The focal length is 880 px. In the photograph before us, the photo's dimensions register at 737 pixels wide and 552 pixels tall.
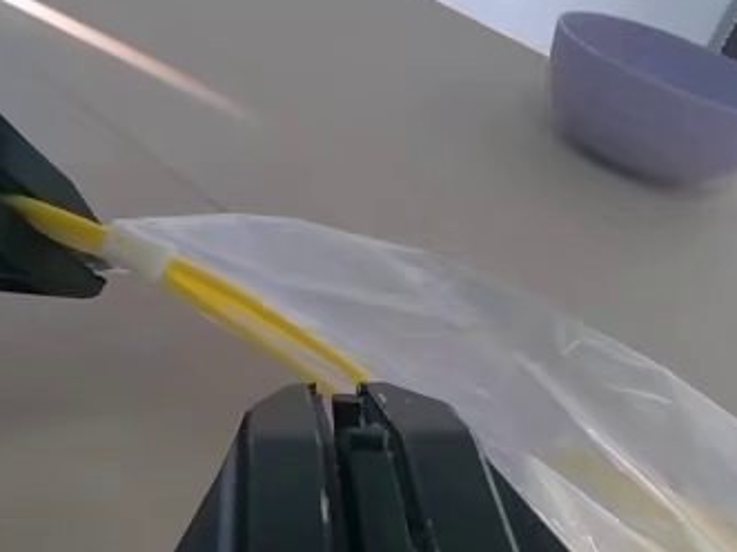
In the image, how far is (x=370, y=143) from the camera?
42.7cm

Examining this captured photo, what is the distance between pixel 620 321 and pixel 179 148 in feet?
0.614

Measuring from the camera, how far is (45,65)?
0.386 metres

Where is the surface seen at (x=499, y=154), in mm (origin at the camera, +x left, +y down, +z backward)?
(-66, -62, -471)

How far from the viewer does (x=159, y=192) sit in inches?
12.66

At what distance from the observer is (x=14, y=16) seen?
42.4cm

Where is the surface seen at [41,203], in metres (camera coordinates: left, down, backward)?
(0.058, -0.013, -0.153)

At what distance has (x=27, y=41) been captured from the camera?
404 millimetres

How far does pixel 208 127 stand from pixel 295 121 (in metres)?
0.051

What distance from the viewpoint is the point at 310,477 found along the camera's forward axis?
0.233 feet

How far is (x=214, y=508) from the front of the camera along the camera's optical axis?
7.1 centimetres

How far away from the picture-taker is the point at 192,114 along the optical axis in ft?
1.280

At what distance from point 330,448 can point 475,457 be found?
0.013 m

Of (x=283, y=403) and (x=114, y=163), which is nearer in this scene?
(x=283, y=403)

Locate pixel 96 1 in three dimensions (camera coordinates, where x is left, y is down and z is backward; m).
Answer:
(0.149, -0.152, -0.479)

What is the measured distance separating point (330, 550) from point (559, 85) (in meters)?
0.480

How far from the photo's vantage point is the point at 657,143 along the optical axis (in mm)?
487

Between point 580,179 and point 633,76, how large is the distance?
0.190 feet

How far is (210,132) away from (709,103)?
25.0 centimetres
